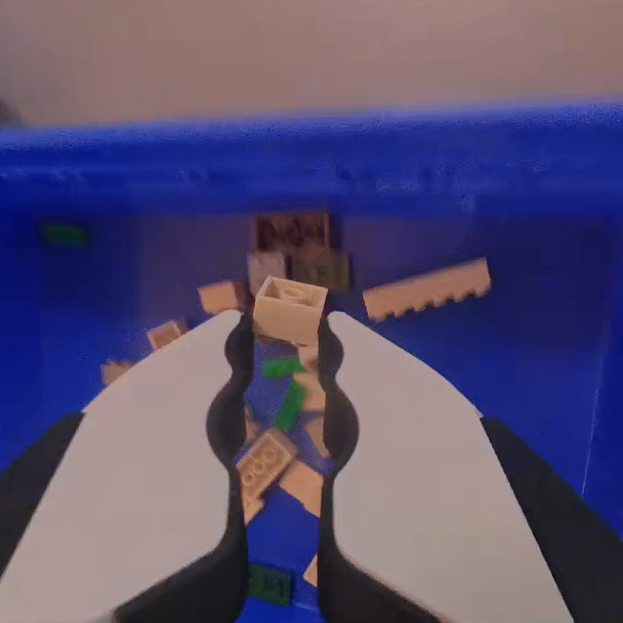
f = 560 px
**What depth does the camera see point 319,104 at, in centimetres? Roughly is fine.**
24 cm

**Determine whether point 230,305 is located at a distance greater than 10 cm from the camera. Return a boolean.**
true

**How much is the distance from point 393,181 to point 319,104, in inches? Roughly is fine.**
3 in

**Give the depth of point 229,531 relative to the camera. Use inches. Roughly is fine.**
3 in

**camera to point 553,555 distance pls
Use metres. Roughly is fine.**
0.07 m

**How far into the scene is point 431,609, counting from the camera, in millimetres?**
62 mm

